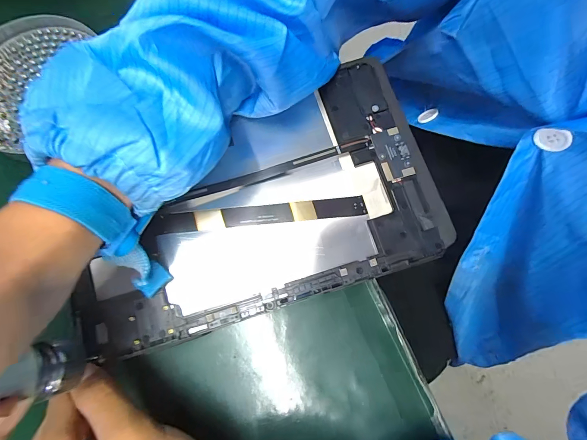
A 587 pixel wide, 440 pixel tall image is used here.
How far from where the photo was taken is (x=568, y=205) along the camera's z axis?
21.4 cm

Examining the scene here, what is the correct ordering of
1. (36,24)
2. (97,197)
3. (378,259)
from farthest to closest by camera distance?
(36,24)
(378,259)
(97,197)

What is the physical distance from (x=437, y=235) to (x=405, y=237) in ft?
0.071

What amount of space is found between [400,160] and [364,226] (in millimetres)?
53

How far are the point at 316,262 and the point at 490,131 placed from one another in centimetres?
17.3

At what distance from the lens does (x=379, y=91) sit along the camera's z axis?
0.241 meters

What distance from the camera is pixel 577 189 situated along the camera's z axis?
0.208 meters

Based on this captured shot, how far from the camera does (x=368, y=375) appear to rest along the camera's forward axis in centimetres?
22.7

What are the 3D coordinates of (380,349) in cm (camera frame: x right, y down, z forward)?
(6.2, 9.1, 23.4)

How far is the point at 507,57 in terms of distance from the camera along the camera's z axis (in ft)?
0.659

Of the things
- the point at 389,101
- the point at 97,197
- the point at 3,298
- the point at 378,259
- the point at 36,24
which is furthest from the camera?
the point at 36,24

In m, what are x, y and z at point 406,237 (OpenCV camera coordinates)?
(0.075, 0.012, 0.219)

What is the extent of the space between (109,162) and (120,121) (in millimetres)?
19

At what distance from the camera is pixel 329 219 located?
0.733 feet

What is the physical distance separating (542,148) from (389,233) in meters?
0.116

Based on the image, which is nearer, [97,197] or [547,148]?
[97,197]

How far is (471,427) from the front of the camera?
84.4 cm

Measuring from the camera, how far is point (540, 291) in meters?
0.252

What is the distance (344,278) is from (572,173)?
0.521 ft

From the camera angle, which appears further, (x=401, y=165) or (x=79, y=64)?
(x=401, y=165)

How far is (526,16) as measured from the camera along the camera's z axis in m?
0.181

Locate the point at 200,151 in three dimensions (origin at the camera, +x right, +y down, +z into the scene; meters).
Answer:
(-0.047, -0.034, 0.165)
